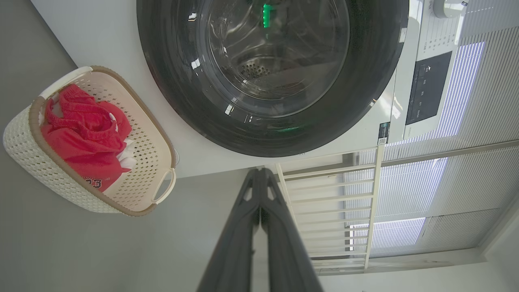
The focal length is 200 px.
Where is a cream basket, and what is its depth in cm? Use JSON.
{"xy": [128, 199], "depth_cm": 47.6}
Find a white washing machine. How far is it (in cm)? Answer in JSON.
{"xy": [271, 83], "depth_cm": 47.3}
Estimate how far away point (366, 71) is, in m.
0.375
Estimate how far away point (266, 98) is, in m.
0.489
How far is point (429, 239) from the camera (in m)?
2.398
